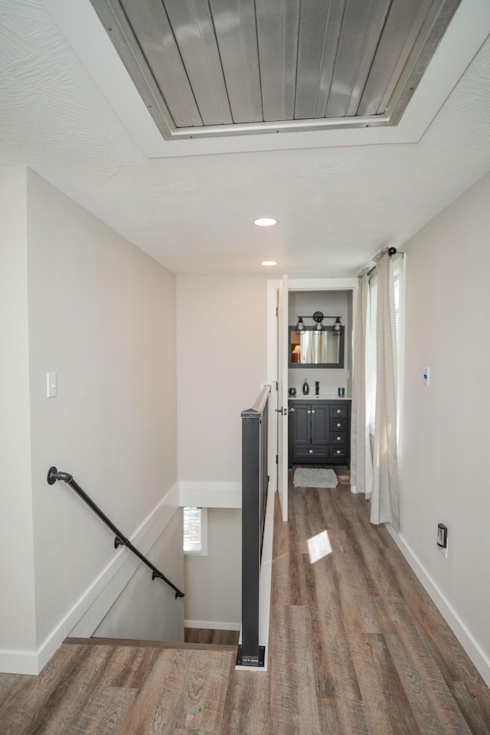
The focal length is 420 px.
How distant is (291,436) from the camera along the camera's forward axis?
526 centimetres

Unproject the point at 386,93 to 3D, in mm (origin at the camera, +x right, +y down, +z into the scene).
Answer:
(465, -901, 1367)

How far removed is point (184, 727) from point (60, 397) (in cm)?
158

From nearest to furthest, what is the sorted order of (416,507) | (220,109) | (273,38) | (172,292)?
(273,38) < (220,109) < (416,507) < (172,292)

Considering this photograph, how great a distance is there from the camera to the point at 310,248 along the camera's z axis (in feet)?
11.4

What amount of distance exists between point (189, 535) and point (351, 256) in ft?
12.3

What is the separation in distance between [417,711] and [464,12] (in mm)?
2434

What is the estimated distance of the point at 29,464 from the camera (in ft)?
6.39

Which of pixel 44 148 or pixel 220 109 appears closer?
pixel 220 109

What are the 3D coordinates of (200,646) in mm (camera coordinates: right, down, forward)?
(-223, 1413, 2102)

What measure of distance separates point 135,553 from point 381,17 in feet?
11.2

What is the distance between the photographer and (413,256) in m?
3.02

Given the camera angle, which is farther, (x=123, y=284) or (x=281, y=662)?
(x=123, y=284)

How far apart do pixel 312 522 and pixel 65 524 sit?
2202 mm

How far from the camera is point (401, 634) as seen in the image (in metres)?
2.23

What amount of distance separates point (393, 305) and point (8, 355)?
267 cm

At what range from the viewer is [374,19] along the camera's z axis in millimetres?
1084

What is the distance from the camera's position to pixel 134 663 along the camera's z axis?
200 centimetres

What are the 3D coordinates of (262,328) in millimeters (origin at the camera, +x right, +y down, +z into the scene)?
(203, -436, 4680)

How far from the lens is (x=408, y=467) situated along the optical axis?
121 inches

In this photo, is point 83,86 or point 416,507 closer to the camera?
point 83,86

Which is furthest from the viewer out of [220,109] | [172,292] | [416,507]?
[172,292]

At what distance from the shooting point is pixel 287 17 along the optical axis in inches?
42.4
